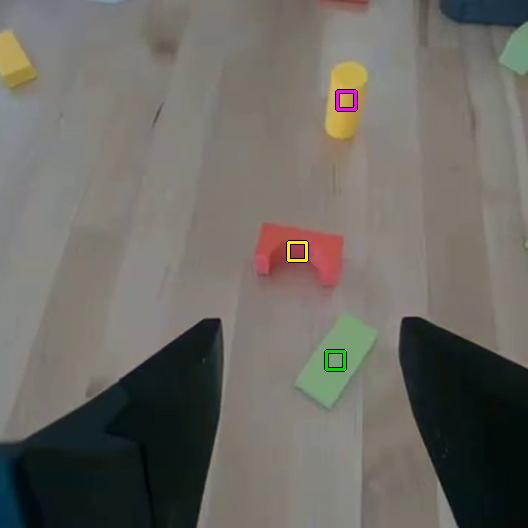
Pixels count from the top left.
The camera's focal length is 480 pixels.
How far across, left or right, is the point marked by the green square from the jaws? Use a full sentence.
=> The arm's lateral step to align the jaws with the point marked by the green square is 3.3 cm right.
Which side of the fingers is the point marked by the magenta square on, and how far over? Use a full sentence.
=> Centering the tool tip on the point marked by the magenta square calls for a sideways translation of 5.1 cm right.
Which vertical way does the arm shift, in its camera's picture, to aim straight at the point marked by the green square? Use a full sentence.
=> In the gripper's camera frame, the direction toward the point marked by the green square is down.
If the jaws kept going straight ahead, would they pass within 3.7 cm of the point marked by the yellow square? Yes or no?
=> no
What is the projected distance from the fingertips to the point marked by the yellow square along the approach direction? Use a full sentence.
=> The axial distance from the jaws to the point marked by the yellow square is 24.4 cm.
